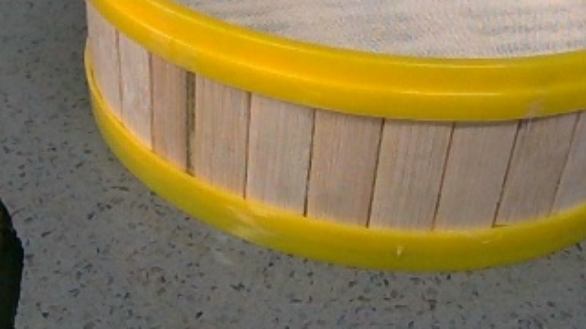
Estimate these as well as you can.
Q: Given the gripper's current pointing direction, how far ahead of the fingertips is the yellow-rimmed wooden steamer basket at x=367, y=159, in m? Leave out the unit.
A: 0.08
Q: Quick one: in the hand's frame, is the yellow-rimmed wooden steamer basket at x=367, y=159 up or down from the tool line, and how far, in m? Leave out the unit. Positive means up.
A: -0.04
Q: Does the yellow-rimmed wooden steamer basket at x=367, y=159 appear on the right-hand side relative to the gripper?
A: yes
